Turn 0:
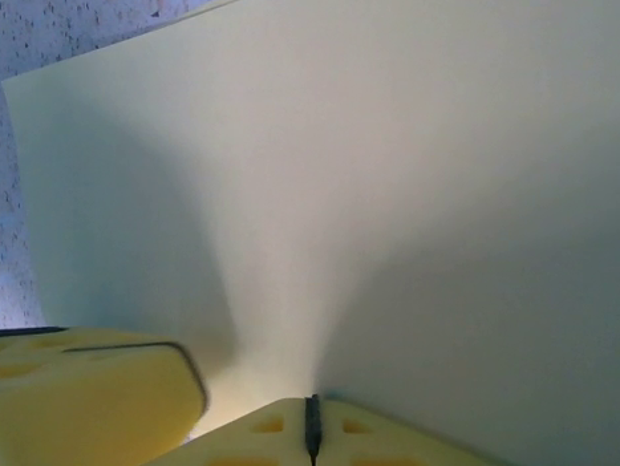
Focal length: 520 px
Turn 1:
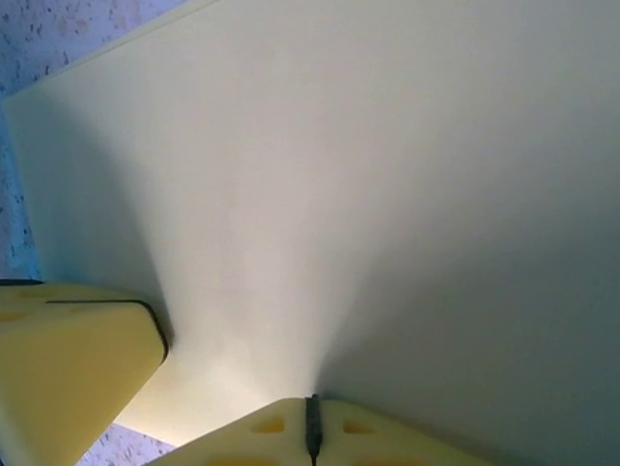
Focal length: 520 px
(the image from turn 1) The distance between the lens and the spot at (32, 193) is 15 cm.
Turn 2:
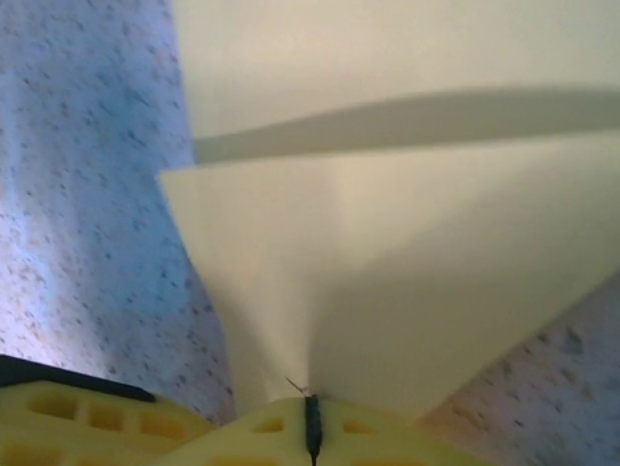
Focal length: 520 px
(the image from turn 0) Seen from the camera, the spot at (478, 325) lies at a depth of 7 cm.
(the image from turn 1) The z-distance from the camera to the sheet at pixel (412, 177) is 7 cm.
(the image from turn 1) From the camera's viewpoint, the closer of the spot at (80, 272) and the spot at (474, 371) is the spot at (474, 371).
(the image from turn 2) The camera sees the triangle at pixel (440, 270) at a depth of 7 cm.
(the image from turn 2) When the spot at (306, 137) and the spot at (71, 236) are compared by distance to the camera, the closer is the spot at (306, 137).
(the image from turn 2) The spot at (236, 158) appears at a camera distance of 10 cm.
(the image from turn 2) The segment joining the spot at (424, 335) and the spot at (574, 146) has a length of 3 cm.
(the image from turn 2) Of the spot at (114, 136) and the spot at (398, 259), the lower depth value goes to the spot at (398, 259).
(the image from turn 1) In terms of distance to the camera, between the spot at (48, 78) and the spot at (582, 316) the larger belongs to the spot at (48, 78).
